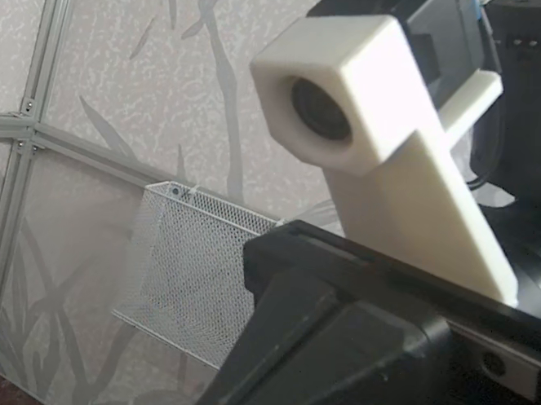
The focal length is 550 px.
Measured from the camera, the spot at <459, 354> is 16.5 centimetres away.
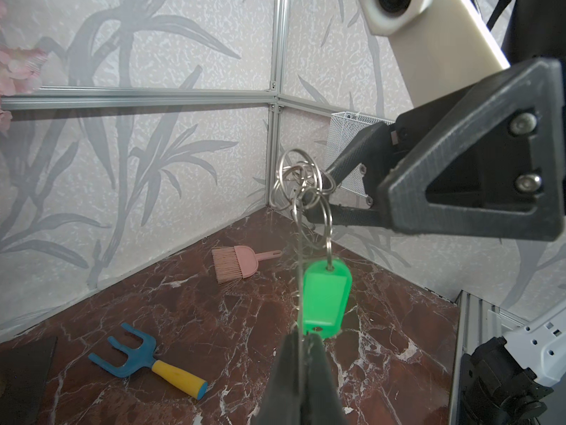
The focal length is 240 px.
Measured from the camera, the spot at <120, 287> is 59.2 centimetres away.
